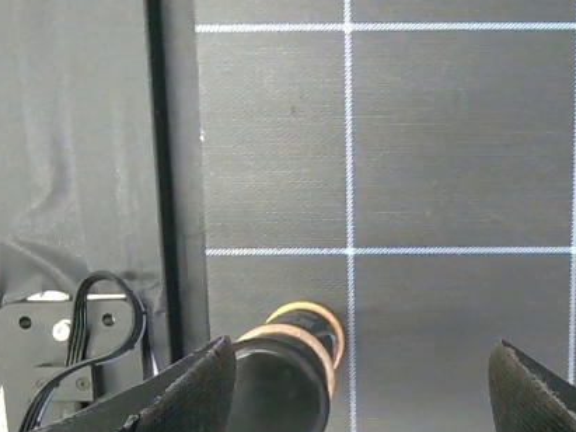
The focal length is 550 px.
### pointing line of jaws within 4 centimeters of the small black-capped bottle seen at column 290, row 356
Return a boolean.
True

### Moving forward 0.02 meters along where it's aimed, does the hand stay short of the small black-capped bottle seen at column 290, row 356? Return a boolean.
False

